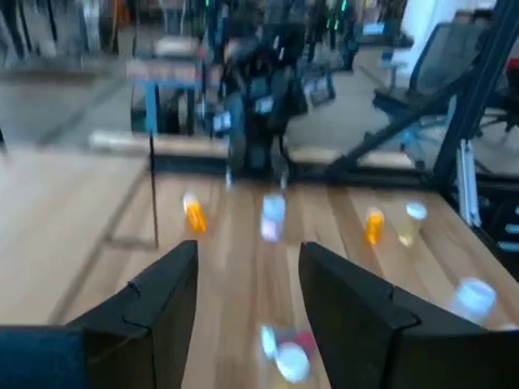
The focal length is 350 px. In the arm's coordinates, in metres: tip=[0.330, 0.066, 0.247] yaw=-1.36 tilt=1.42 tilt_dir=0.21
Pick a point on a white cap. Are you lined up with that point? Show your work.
White cap: at (291, 357)
Going straight down, the gripper lands: below the picture
Offset right in the picture ≈ 0.052 m
Offset up in the picture ≈ 0.115 m
Picture right, in the arm's axes = (cos(yaw), sin(yaw)) = (cos(-1.36), sin(-1.36)) = (0.209, -0.978)
Picture up, in the arm's axes = (-sin(yaw), cos(yaw)) = (0.978, 0.209)
Move = offset right × picture right + offset up × picture up = 0.052 × (0.209, -0.978) + 0.115 × (0.978, 0.209) = (0.123, -0.027) m
Target = tip + move = (0.330, 0.066) + (0.123, -0.027) = (0.453, 0.039) m
Length of the move = √(0.123² + (-0.027)²) = 0.126 m
Lined up (within 0.02 m)? 0.126 ≥ 0.02, so no
